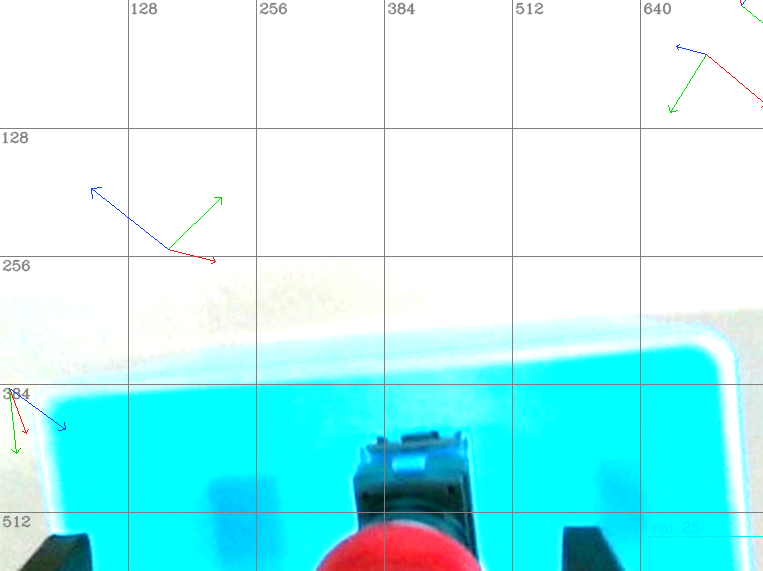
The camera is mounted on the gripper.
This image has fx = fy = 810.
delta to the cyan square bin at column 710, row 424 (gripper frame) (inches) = 3.0 right, 1.0 up, 0.1 forward
